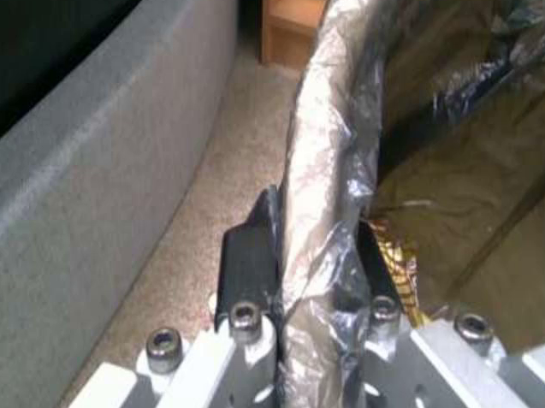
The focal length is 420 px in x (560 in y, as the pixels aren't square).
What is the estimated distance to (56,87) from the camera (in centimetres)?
31.7

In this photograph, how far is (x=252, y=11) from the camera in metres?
0.75

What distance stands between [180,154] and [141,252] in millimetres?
100

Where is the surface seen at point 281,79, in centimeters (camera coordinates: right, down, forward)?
(1.5, -15.3, 68.8)

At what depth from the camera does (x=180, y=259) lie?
48.6 cm

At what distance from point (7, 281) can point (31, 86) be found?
104mm

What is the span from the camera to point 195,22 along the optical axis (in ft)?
1.51

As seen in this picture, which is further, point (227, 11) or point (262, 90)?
point (262, 90)

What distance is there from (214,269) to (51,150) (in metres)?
0.23

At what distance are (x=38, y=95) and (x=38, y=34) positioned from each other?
3.7 centimetres

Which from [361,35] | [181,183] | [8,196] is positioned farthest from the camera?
[181,183]

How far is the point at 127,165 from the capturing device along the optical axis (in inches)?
15.17

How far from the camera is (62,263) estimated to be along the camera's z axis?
0.33 metres

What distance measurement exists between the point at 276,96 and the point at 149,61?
0.994 ft

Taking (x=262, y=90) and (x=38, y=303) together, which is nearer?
(x=38, y=303)

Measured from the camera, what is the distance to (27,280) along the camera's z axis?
295 millimetres

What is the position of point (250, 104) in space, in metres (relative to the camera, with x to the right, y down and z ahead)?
(-0.035, -0.115, 0.646)

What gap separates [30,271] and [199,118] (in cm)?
27.9

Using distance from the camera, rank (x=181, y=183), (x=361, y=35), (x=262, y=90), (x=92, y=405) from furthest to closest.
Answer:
1. (x=262, y=90)
2. (x=181, y=183)
3. (x=361, y=35)
4. (x=92, y=405)

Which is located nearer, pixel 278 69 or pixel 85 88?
pixel 85 88

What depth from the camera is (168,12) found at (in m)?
0.41

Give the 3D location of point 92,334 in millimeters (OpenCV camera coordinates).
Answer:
(-176, 96, 402)

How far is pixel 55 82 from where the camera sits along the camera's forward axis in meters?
0.32
